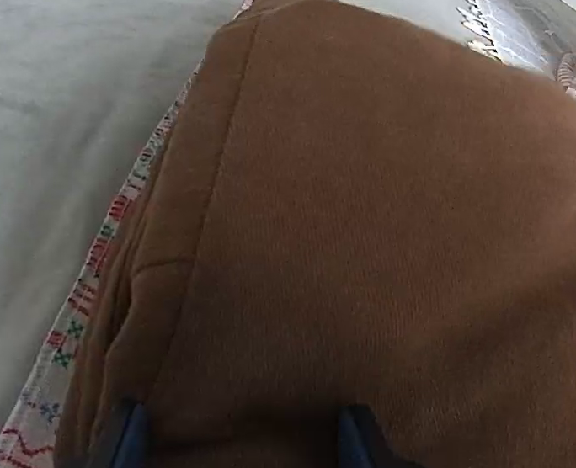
Question: I'd like the distance from the camera to the spot at pixel (72, 247).
[1] 7.9 inches
[2] 14.1 inches
[3] 25.1 inches
Answer: 1

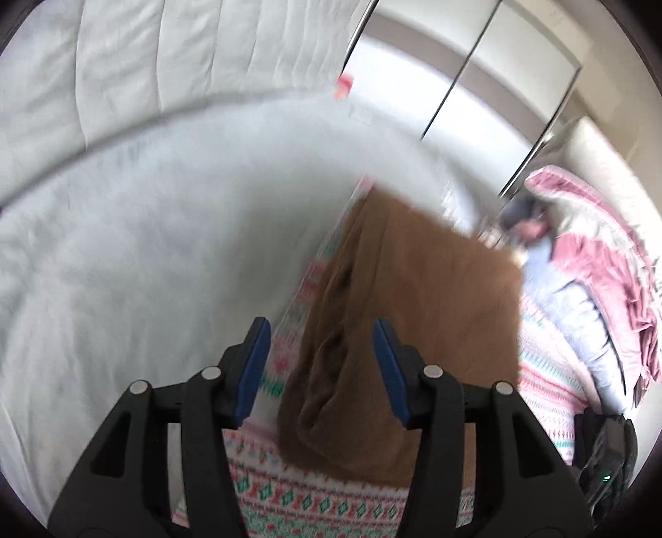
Question: I'd like the distance from the camera to the spot at pixel (489, 101).
[1] 32.8 inches
[2] 92.7 inches
[3] 19.5 inches
[4] 55.2 inches
Answer: 4

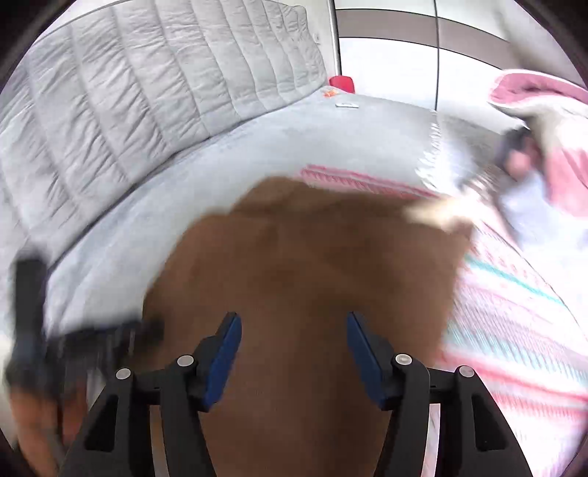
Question: I'd like the distance from the camera to the spot at pixel (467, 335).
[1] 8.2 inches
[2] 2.4 inches
[3] 4.5 inches
Answer: 1

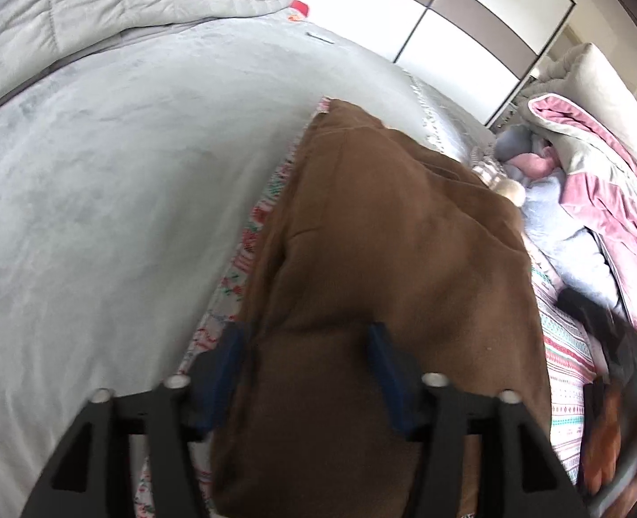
Question: I'd like the distance from the camera to the spot at pixel (526, 323).
[1] 10.9 inches
[2] 6.4 inches
[3] 3.8 inches
Answer: 2

